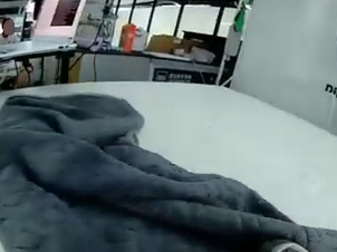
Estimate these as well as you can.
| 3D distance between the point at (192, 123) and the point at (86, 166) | 0.344 m. |
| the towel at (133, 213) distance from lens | 0.215 m. |
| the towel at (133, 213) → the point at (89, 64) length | 1.878 m. |
